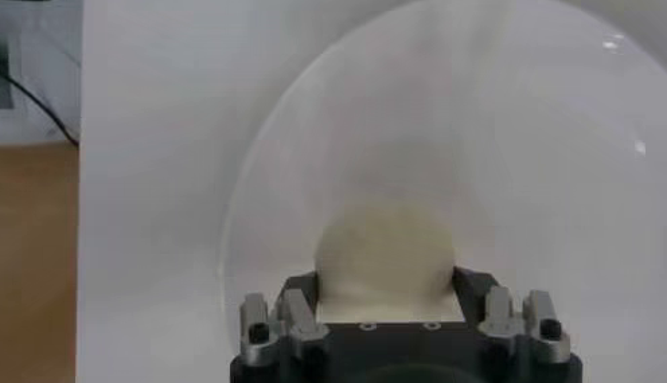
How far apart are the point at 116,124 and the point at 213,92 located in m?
0.055

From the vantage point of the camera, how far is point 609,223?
10.58 inches

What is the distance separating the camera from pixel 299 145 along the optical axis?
0.803 ft

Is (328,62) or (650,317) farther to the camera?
(650,317)

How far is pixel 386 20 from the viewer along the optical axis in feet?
0.772

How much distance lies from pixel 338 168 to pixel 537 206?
127mm

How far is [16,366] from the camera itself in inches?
37.98

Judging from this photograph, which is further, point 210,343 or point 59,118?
point 59,118

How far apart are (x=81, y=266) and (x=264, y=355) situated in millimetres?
156

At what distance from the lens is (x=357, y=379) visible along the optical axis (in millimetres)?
132

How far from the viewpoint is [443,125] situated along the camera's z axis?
10.14 inches

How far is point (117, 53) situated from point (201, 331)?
16.1cm

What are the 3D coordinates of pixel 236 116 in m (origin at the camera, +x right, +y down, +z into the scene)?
(-0.055, -0.043, 0.255)

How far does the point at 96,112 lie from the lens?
0.819 ft

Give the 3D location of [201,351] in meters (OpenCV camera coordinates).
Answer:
(-0.075, 0.091, 0.260)

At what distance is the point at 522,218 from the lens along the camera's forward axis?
0.267 m

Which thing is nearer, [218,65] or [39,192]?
[218,65]
